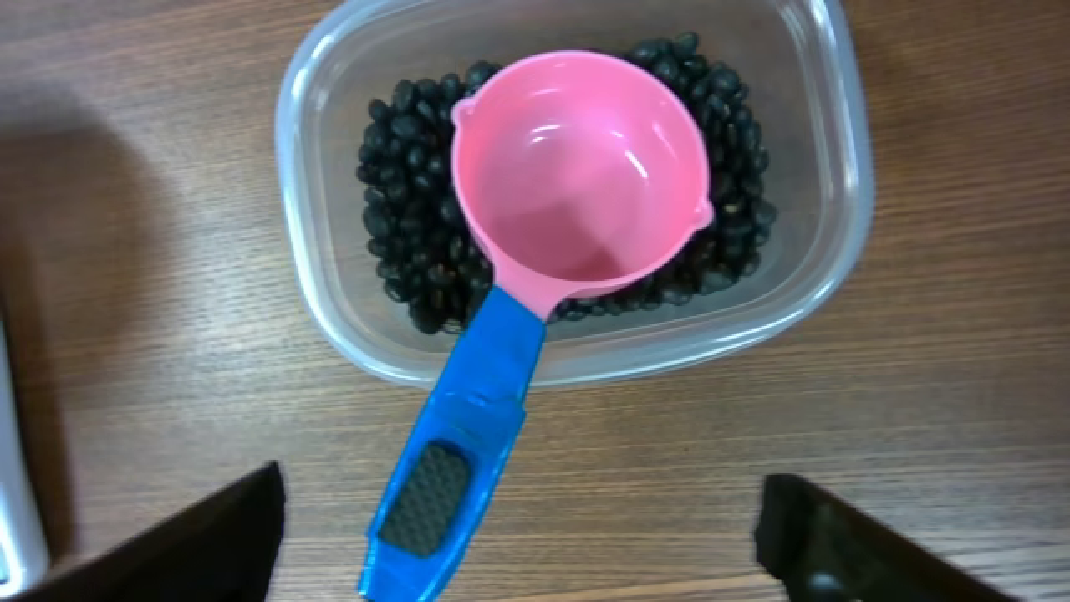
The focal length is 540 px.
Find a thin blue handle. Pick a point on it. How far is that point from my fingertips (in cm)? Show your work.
Where the fingertips would meet: pixel (528, 499), depth ≈ 9.5 cm
Thin blue handle: pixel (470, 420), depth ≈ 13.6 cm
Ahead = object depth - fingertip depth = 13.6 - 9.5 = 4.1 cm
Right of the fingertips ≈ -1.5 cm
Down from the fingertips ≈ -0.5 cm
Distance = sqrt(ahead^2 + right^2 + down^2) = sqrt(4.1^2 + (-1.5)^2 + (-0.5)^2) = 4.4 cm
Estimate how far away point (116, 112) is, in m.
0.239
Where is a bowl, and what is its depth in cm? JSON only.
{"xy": [385, 40], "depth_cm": 16.1}
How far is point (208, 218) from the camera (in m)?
0.235
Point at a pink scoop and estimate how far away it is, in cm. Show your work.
Location: (580, 173)
Edge pixels: (467, 220), (692, 120)
Size in pixels = sqrt((692 - 467)^2 + (220 - 120)^2) = 246 px
Actual size ≈ 7.4 cm
Depth = focal length * actual size / size in pixels = 540 * 7.4 / 246 = 16.2 cm
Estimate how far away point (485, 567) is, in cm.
22.5
